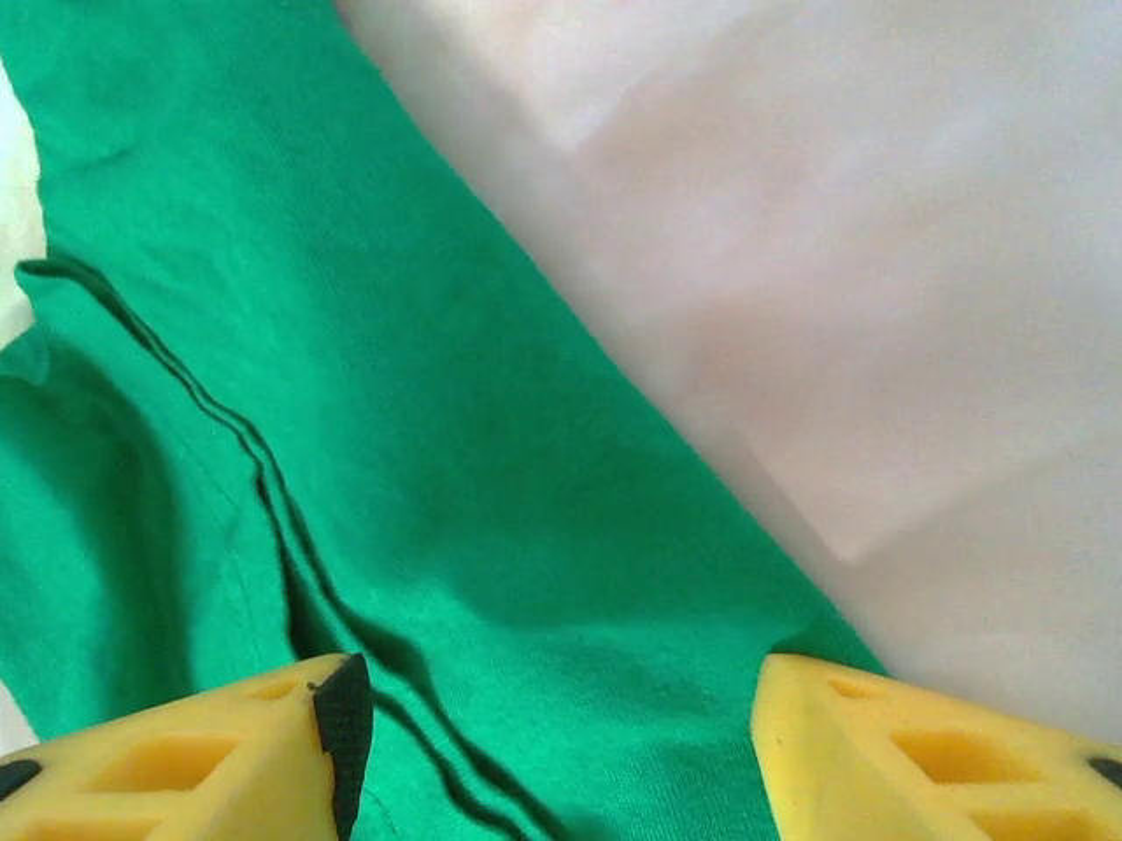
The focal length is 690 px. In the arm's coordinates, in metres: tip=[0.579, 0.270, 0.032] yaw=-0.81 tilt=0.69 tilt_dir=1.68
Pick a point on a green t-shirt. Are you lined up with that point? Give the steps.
Green t-shirt: pixel (309, 421)
Spot straight below the gripper: (609, 659)
Error right in the image ≈ -0.067 m
Error up in the image ≈ 0.034 m
Image right, in the arm's axes = (cos(yaw), sin(yaw)) = (cos(-0.81), sin(-0.81)) = (0.689, -0.724)
Image up, in the arm's axes = (-sin(yaw), cos(yaw)) = (0.724, 0.689)
Move = error right * image right + error up * image up = -0.067 * (0.689, -0.724) + 0.034 * (0.724, 0.689) = (-0.022, 0.072) m
Goal = tip + move = (0.579, 0.270) + (-0.022, 0.072) = (0.557, 0.342) m
Length of the move = sqrt((-0.022)^2 + 0.072^2) = 0.075 m
Lined up (within 0.02 m)? 0.075 >= 0.02, so no
